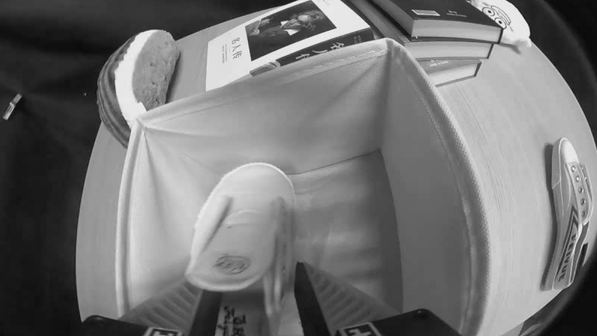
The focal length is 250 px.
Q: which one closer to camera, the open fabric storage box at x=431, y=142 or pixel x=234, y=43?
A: the open fabric storage box at x=431, y=142
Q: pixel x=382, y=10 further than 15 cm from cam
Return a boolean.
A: True
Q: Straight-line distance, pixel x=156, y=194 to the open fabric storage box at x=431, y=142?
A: The distance is about 19.0 cm.
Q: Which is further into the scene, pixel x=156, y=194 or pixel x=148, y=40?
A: It's pixel x=148, y=40.
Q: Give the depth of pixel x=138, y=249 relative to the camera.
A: 12.7 cm.
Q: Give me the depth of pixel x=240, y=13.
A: The camera is 52.4 cm from pixel x=240, y=13.
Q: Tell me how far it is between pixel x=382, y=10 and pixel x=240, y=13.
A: I'd say 42.8 cm.
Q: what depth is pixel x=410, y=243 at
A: 19.0 cm.
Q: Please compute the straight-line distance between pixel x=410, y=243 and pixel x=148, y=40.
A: Somewhere around 53.6 cm.
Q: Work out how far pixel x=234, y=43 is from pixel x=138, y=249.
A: About 38.3 cm apart.
